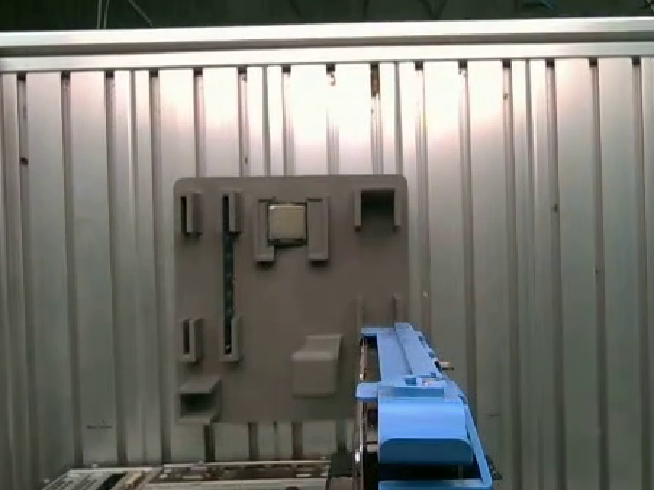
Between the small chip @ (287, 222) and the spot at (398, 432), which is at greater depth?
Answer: The small chip @ (287, 222) is further.
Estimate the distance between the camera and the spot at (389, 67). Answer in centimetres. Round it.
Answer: 52cm from the camera.
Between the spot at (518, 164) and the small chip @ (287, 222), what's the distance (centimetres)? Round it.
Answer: ~21cm
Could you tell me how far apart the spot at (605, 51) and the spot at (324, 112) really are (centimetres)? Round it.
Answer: Best guess: 26cm.
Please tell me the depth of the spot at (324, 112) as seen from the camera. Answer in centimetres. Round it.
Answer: It's roughly 53cm from the lens.
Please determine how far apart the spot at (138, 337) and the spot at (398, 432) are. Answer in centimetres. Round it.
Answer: Around 46cm, point to point.
